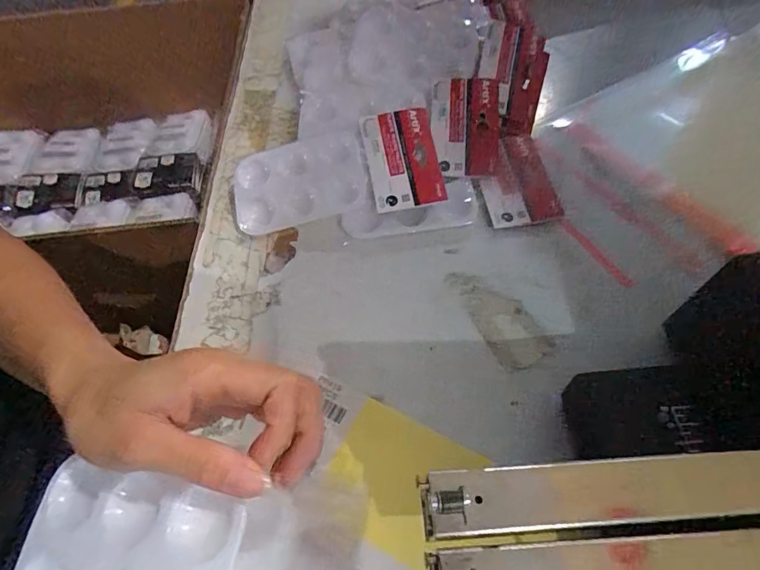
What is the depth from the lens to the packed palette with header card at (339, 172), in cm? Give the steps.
Edges: (232, 194), (436, 153)
True size across the view ≈ 19.5 cm
Size in the image = √((436 - 232)² + (194 - 153)²) = 208 px
Focal length ≈ 440 px
Distance from the camera = focal length × true size / size in the image = 440 × 19.5 / 208 = 41.2 cm
